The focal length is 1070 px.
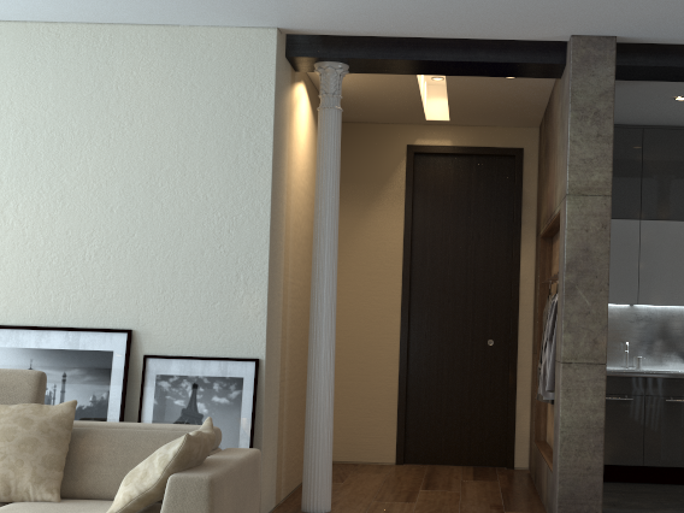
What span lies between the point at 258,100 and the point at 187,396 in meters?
1.84

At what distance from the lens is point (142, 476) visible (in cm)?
440

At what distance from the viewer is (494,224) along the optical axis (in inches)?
369

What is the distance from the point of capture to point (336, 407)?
935 centimetres

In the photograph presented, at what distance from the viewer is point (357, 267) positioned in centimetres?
941

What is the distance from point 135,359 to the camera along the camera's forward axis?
6588 mm

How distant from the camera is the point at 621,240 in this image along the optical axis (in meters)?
8.92

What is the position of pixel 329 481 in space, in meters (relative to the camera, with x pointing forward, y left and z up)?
(6.86, 0.08, -1.45)

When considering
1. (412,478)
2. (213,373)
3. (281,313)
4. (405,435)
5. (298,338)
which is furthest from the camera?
(405,435)

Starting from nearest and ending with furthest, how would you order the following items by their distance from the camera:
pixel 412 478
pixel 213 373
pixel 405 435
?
pixel 213 373, pixel 412 478, pixel 405 435

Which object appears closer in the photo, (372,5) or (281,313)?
(372,5)

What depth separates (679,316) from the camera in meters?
9.17

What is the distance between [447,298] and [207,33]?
365cm

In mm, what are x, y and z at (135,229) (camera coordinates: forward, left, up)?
(6645, 1244, 160)

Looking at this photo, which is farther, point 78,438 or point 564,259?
point 564,259

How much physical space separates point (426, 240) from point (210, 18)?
353 centimetres

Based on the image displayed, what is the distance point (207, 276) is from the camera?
657 cm

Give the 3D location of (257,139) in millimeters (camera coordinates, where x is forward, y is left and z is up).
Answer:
(6595, 508, 708)

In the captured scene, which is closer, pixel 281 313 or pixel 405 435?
pixel 281 313

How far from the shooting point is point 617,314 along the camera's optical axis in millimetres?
9236

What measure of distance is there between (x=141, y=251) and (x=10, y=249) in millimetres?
804

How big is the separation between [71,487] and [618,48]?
417 centimetres

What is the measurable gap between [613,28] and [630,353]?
3.82 m
